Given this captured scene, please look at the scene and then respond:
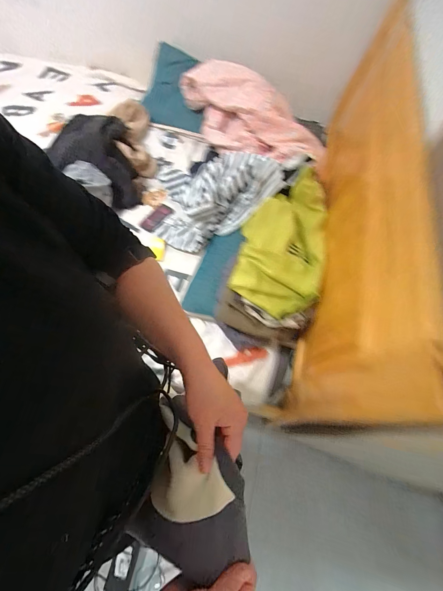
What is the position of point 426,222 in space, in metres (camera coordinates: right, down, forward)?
(0.556, -0.197, 0.728)

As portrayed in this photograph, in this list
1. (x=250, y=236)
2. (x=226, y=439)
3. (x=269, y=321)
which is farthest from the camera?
(x=250, y=236)

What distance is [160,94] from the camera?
52.32 inches

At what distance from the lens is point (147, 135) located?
1.378 meters

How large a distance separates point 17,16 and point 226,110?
124.6 centimetres

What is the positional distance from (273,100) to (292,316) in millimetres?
981

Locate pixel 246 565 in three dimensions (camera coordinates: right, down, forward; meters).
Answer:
(0.026, 0.281, 0.280)

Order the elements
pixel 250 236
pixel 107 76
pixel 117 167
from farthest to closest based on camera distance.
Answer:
pixel 107 76
pixel 117 167
pixel 250 236

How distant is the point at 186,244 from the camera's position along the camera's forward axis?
1048 mm

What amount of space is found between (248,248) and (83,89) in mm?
1471

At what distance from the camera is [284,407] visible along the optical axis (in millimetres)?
823

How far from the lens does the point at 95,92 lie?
1.474m

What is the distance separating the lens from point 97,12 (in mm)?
1440

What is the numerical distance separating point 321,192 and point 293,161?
5.97 inches

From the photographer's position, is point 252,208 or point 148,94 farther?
point 148,94

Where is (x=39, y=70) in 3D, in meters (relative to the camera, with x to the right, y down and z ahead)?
(-0.966, -1.192, 1.425)

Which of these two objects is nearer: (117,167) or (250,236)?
(250,236)

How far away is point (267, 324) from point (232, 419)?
486mm

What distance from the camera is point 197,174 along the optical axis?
1.013 meters

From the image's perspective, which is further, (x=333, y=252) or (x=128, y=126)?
(x=128, y=126)

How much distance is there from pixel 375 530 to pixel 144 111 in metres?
2.107

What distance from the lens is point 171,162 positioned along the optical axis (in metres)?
1.286

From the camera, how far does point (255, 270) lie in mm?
804
